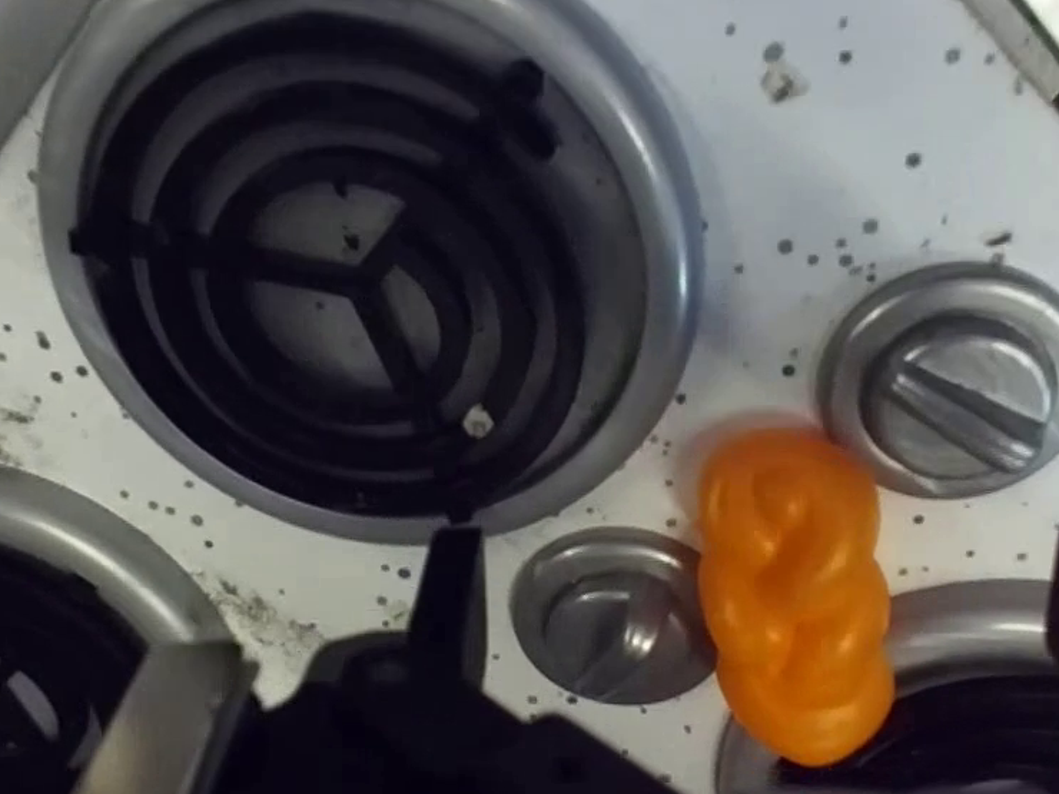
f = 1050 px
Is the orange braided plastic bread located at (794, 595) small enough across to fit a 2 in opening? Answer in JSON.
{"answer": true}
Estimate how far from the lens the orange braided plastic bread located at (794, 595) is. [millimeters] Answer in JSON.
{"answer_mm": 214}
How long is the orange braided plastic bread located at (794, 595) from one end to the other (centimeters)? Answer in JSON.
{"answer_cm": 7.5}
